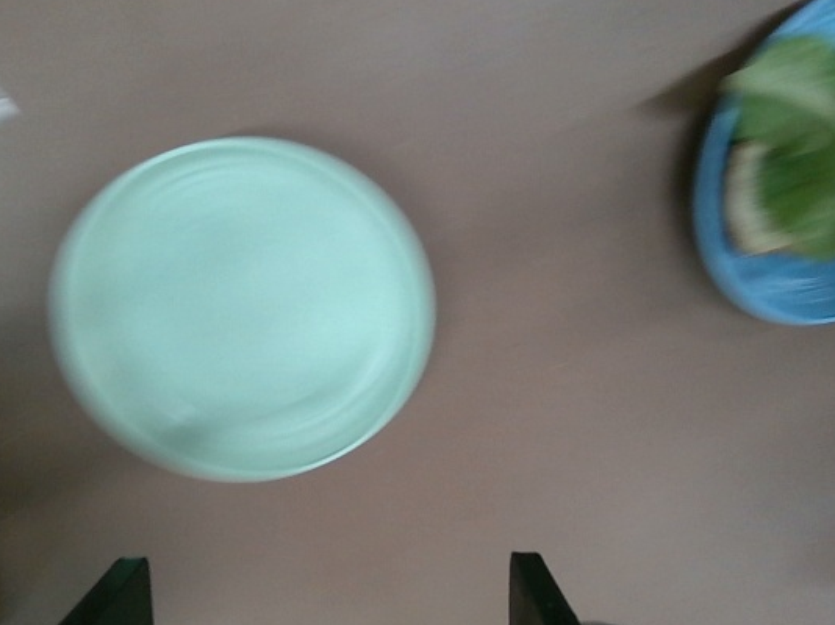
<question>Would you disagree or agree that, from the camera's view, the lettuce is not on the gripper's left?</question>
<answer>agree</answer>
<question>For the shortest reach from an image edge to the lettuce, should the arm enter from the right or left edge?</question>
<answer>right</answer>
